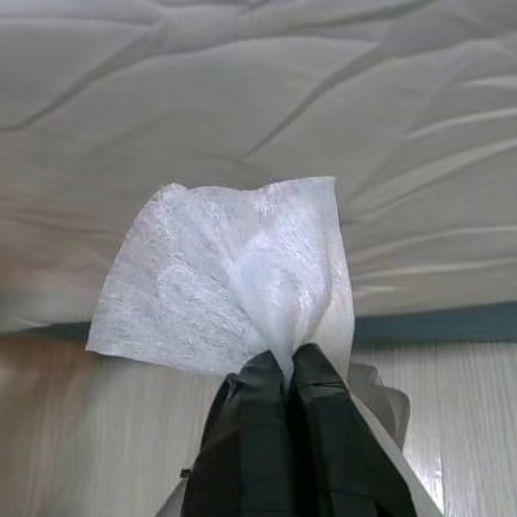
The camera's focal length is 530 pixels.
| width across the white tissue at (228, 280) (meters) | 0.057 |
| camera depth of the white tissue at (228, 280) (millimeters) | 113 |
